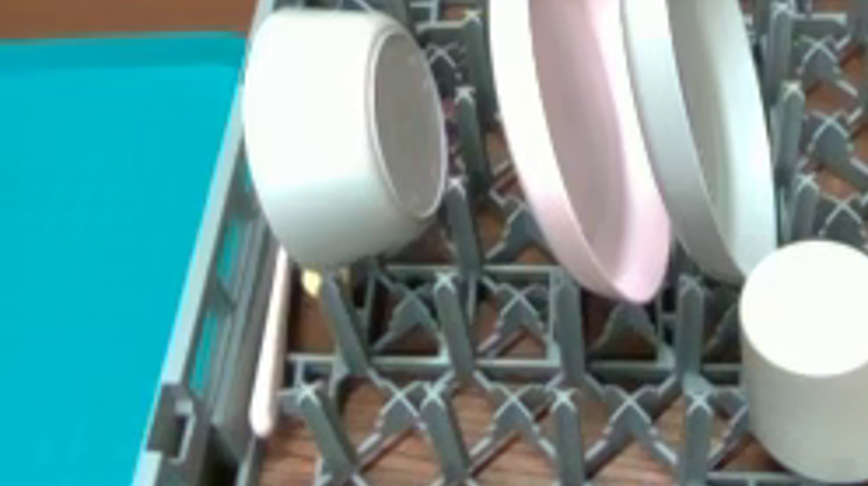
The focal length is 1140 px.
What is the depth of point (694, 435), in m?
0.476
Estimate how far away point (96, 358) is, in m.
0.589
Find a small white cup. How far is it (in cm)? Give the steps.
Pixel: (341, 92)
Endpoints: (343, 12), (343, 263)
Span in pixels = 263 - 12 = 251 px
Actual span ≈ 10.4 cm
Distance from the camera = focal length · actual span / span in pixels = 1140 · 10.4 / 251 = 47.2 cm
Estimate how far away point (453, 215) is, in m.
0.547
